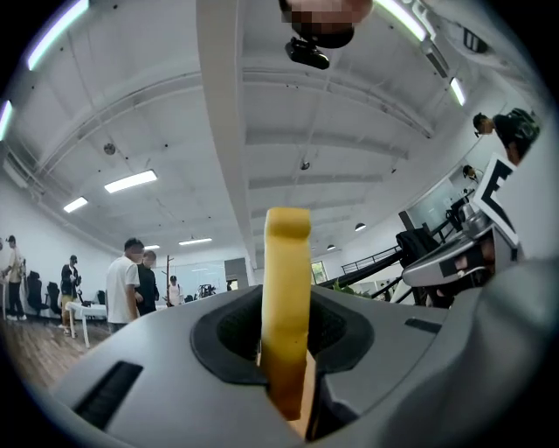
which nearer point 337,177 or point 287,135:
point 287,135
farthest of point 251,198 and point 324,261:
point 324,261
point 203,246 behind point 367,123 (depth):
290 cm
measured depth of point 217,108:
69 cm
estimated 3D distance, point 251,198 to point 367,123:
389 cm
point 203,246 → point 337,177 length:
613 cm
